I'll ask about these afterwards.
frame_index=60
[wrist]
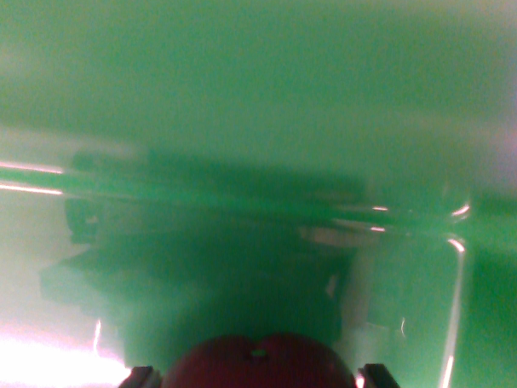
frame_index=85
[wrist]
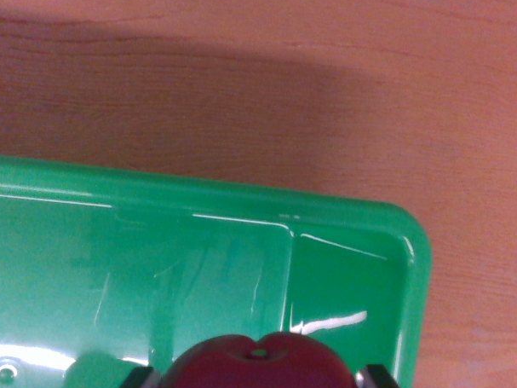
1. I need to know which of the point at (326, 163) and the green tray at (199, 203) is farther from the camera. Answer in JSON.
{"value": "point at (326, 163)"}
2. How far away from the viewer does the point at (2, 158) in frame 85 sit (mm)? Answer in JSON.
{"value_mm": 193}
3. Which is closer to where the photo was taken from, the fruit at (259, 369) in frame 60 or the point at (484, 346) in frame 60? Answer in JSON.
{"value": "fruit at (259, 369) in frame 60"}
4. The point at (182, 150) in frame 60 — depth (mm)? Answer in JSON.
{"value_mm": 149}
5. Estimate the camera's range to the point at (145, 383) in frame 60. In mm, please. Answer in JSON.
{"value_mm": 135}
